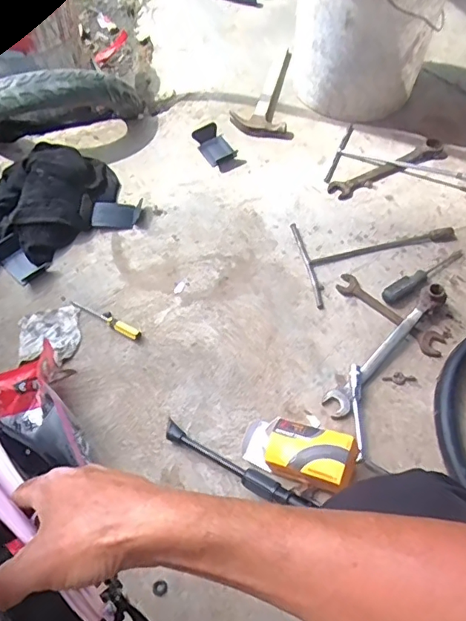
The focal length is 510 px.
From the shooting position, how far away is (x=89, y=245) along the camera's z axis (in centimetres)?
99.6

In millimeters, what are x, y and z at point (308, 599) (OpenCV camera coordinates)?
(43, 165, 288)

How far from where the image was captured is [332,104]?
1126 millimetres

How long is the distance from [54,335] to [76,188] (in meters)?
0.311

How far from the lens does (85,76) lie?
1.062m

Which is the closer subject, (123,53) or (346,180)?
(346,180)

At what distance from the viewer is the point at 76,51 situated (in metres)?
1.303

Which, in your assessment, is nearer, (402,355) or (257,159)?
(402,355)

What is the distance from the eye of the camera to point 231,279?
91.0 cm

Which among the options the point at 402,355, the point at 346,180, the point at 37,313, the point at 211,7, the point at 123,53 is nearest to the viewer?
the point at 402,355

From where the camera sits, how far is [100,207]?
3.379 ft

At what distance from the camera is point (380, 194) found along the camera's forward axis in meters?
0.997

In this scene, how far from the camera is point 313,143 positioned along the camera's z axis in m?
1.075

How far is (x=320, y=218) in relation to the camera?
0.966m

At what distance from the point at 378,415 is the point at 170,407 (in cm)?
31.5

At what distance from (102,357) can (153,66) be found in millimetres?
970

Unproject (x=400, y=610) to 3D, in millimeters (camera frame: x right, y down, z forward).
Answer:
(91, 163, 274)

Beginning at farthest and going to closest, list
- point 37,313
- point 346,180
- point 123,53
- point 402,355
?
point 123,53
point 346,180
point 37,313
point 402,355

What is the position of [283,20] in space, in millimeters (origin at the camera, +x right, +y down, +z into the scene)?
(136, -775, 1342)

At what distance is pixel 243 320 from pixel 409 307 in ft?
0.901

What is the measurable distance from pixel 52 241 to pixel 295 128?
56.5cm

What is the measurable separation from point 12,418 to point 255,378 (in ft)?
1.216

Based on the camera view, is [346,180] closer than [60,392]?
No
